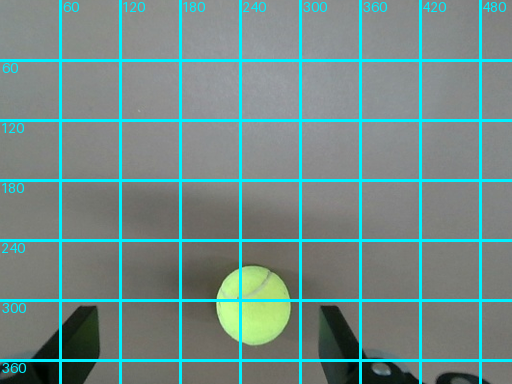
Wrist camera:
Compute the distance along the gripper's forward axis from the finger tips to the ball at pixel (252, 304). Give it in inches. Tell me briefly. Roughly 5.6 inches.
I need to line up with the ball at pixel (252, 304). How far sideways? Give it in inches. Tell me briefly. Around 1.0 inches to the right.
